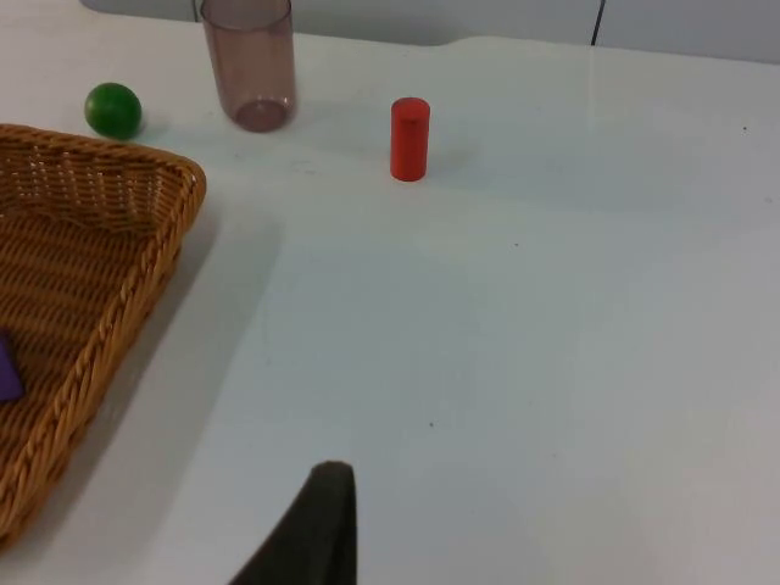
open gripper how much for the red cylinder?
2.7 centimeters.
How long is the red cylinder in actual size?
6.5 centimeters.
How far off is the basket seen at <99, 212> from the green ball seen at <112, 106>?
11.1 centimeters.
